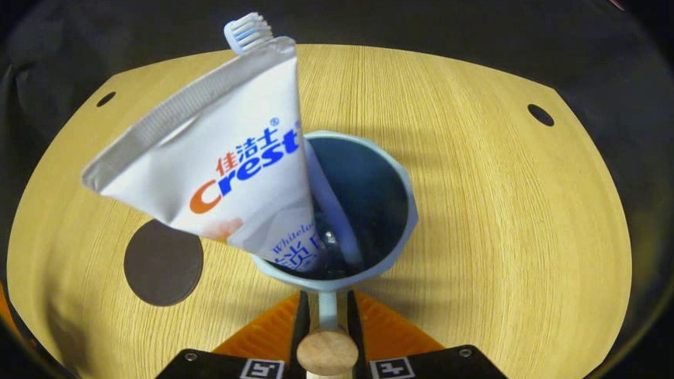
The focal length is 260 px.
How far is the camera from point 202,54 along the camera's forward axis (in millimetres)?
401

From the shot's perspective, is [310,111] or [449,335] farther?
[310,111]

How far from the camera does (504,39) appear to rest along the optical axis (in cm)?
27.9

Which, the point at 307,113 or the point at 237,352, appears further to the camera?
the point at 307,113

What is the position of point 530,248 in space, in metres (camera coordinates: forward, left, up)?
(0.188, -0.198, -0.068)

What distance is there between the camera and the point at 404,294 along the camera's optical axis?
174 mm

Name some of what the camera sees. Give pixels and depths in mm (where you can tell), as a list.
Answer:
- pale blue cup (395, 244)
- toothpaste (220, 158)
- round wooden knob (327, 352): 77 mm
- worktop (508, 228): 202 mm
- dark round coaster (164, 262): 179 mm

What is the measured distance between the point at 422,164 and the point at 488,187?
7.8 centimetres

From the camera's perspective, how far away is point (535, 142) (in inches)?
10.56

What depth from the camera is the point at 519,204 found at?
0.216 m

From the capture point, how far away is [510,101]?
0.317 metres

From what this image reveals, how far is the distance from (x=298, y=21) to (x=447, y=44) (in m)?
0.267

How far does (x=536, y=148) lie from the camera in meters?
0.262

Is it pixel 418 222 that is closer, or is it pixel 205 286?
pixel 205 286

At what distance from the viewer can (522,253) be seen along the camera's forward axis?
0.187 meters

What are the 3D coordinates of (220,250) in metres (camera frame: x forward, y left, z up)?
(0.190, 0.099, -0.059)

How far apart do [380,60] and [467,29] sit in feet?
0.578

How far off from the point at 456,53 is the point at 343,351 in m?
0.500
